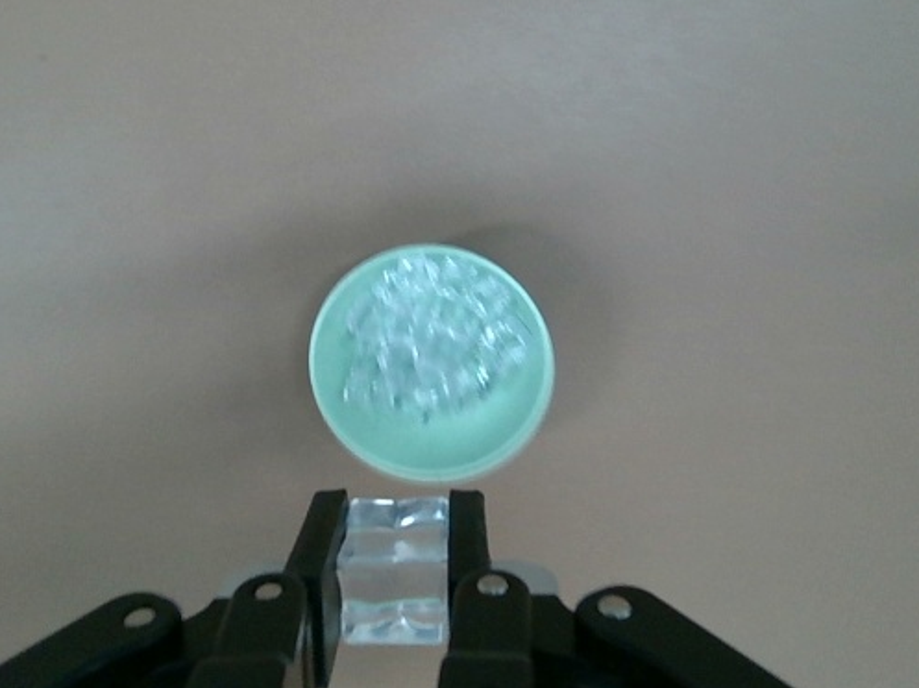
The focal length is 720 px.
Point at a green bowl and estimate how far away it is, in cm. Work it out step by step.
Pixel: (333, 361)
Opposite edges: (309, 364), (553, 364)
Size in the image = 553 - 309 = 244 px
True size ≈ 13.7 cm
Depth = focal length * true size / size in the image = 720 * 13.7 / 244 = 40.4 cm
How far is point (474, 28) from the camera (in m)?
0.410
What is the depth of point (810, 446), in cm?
44.3
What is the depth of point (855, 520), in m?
0.451
